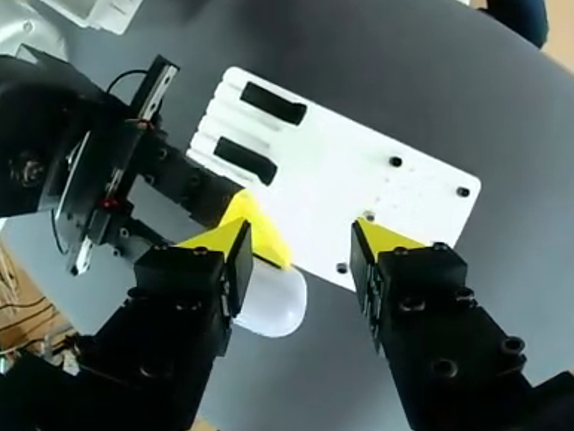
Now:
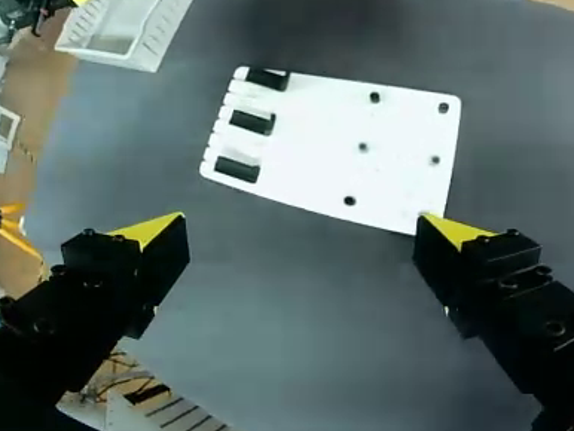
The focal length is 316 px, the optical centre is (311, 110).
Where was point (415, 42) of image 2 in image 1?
[454, 99]
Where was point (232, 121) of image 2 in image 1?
[218, 151]
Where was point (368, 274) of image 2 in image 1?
[343, 331]
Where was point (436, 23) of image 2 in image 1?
[481, 80]
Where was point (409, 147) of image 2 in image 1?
[415, 226]
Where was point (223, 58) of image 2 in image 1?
[212, 47]
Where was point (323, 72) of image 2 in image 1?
[338, 107]
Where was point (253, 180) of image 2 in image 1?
hidden
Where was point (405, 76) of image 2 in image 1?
[429, 139]
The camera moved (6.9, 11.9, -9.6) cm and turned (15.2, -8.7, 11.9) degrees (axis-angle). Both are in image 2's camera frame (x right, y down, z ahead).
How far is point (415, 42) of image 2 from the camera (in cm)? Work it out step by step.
Same point in image 1: (454, 99)
Lens distortion: too large to triangulate
Depth: about 38.2 cm
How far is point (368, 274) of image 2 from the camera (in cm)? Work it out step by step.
Same point in image 1: (343, 331)
Lens distortion: too large to triangulate
Depth: about 29.6 cm
